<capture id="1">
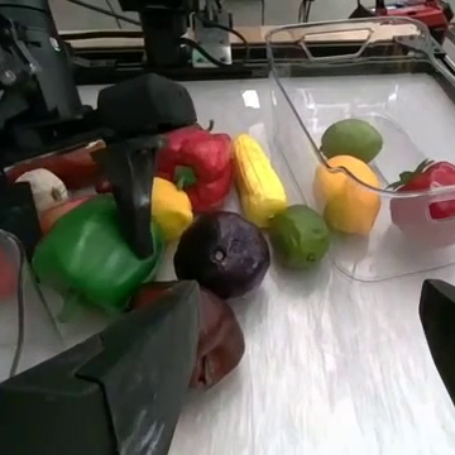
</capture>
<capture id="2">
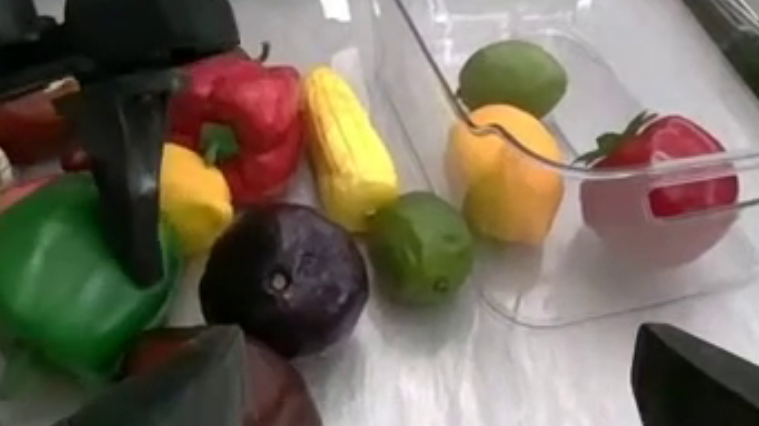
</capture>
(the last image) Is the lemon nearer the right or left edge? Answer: Right
